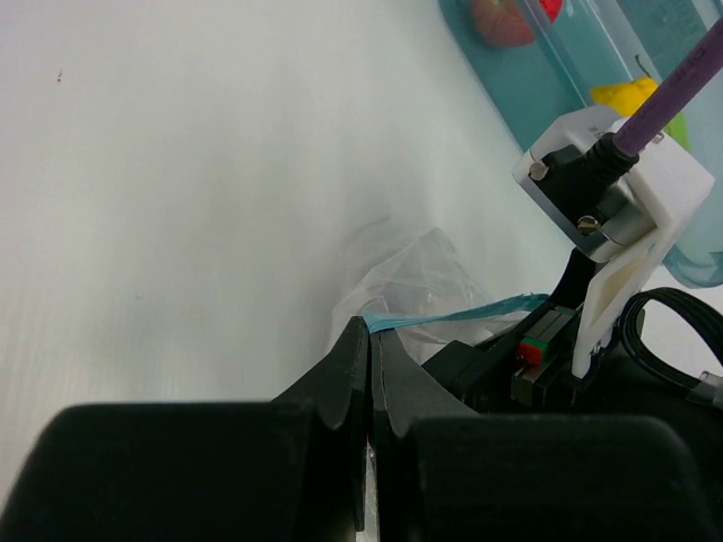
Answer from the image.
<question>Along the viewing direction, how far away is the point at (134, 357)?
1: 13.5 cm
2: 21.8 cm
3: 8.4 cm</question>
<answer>2</answer>
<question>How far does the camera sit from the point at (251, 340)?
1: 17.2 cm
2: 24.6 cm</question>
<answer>2</answer>
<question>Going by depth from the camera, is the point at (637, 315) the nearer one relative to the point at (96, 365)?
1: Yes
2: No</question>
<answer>1</answer>
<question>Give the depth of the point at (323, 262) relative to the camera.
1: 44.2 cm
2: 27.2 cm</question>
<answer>2</answer>
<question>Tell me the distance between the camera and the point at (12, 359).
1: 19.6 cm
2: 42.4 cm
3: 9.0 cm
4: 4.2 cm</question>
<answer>1</answer>
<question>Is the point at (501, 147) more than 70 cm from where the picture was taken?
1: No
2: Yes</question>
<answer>1</answer>
